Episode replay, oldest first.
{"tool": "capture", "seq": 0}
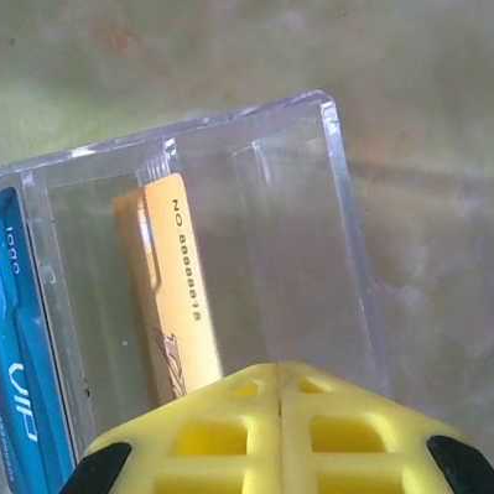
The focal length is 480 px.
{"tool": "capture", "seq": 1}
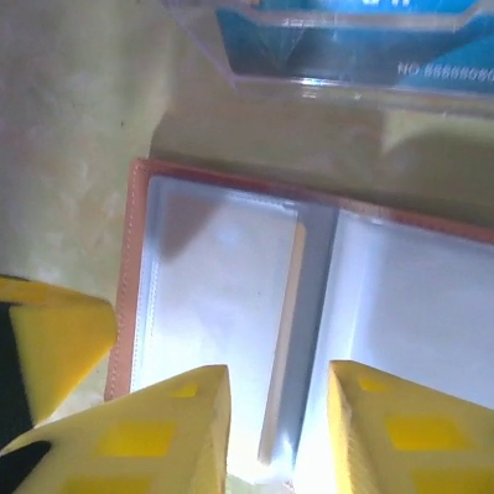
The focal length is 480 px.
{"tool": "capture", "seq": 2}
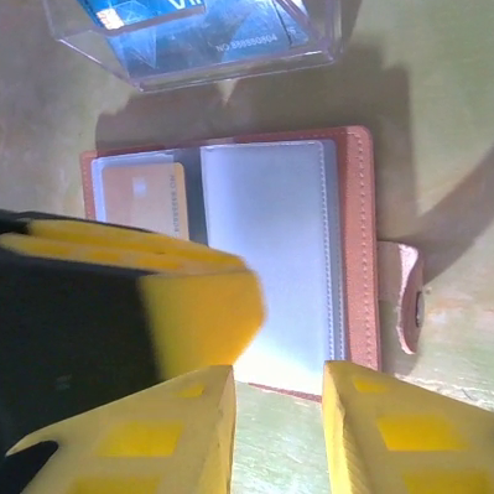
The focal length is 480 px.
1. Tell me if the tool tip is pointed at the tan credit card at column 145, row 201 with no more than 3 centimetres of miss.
Nope.
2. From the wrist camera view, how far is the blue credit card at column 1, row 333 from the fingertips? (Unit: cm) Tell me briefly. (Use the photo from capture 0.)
Around 8.3 centimetres, I'd say.
